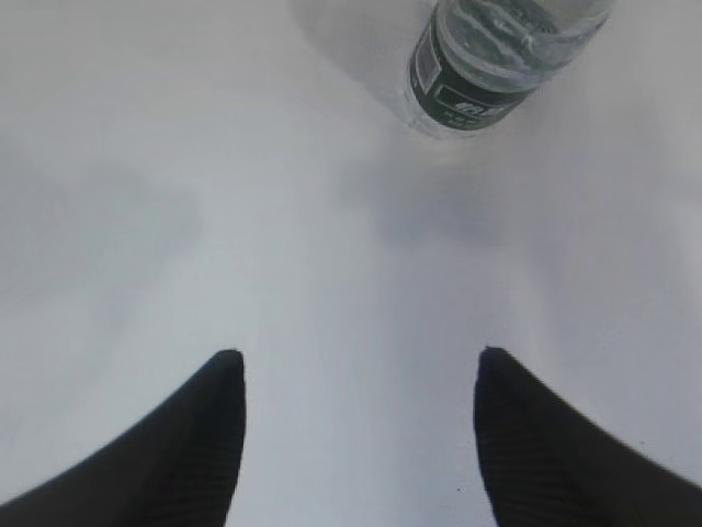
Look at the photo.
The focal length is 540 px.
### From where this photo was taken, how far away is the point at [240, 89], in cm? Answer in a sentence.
The distance from the camera to the point at [240, 89] is 28.2 cm.

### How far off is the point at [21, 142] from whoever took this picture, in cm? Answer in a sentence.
The z-distance from the camera to the point at [21, 142] is 26.9 cm.

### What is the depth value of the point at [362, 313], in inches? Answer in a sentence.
The point at [362, 313] lies at roughly 11.0 in from the camera.

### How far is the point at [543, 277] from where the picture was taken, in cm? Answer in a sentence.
The estimated depth of the point at [543, 277] from the camera is 29.1 cm.

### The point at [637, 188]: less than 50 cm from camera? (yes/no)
Yes.

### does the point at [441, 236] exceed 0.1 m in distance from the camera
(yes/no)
Yes.

